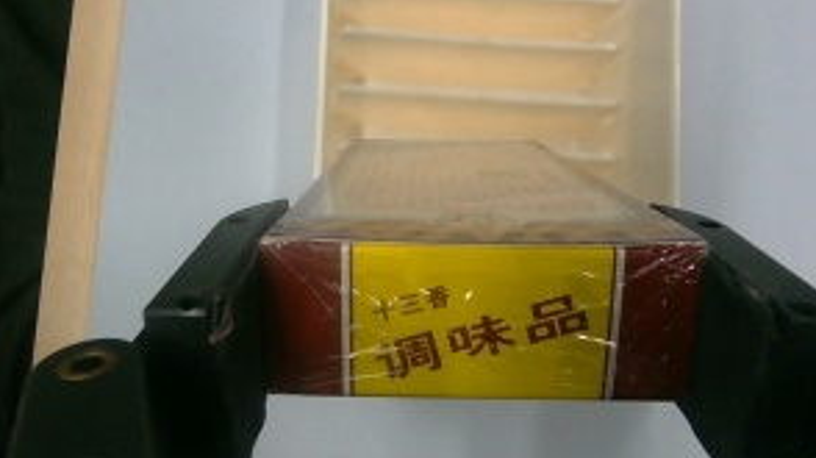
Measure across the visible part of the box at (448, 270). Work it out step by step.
True size ≈ 5.7 cm
Opposite edges: (265, 270), (700, 270)
Size in pixels = 700 − 265 = 435 px
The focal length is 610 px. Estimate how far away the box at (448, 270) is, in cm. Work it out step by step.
Distance = focal length × true size ÷ size in pixels = 610 × 5.7 ÷ 435 = 8.0 cm
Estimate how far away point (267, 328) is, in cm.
8.3
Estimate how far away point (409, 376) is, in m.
0.082
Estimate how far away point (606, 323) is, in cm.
8.0
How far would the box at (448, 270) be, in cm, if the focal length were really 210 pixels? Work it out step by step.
Distance = focal length × true size ÷ size in pixels = 210 × 5.7 ÷ 435 = 2.8 cm
